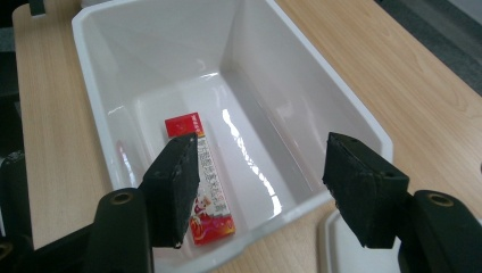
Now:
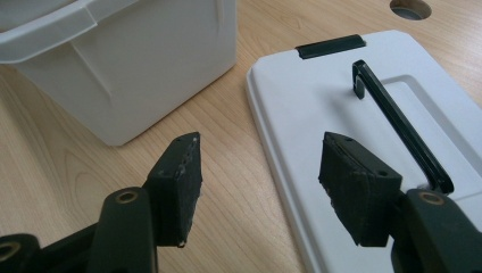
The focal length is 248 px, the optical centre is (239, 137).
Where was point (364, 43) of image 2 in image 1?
hidden
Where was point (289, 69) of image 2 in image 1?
hidden
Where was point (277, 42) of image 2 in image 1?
hidden
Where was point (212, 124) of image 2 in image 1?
[281, 261]
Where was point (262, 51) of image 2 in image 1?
hidden
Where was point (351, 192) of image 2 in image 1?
on the gripper
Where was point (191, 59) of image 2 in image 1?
hidden
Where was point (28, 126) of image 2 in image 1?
hidden
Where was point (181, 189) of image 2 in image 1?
on the gripper
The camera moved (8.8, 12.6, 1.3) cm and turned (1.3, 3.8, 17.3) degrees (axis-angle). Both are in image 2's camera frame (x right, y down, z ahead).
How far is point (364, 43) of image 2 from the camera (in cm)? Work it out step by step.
Same point in image 1: hidden, so can't triangulate
Depth ≈ 24.4 cm
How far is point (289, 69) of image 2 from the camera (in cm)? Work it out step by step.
Same point in image 1: hidden, so can't triangulate
Depth ≈ 22.9 cm
